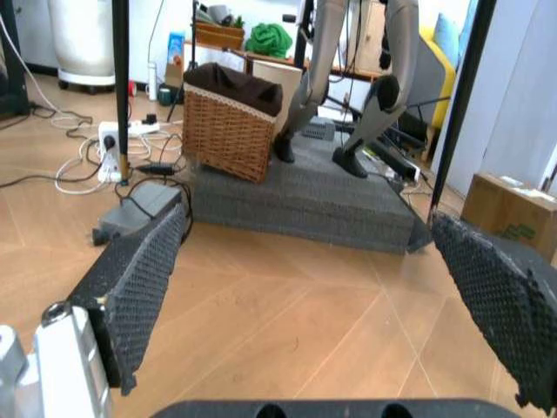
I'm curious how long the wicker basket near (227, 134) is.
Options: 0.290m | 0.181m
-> 0.290m
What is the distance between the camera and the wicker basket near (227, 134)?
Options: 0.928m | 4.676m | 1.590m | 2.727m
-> 0.928m
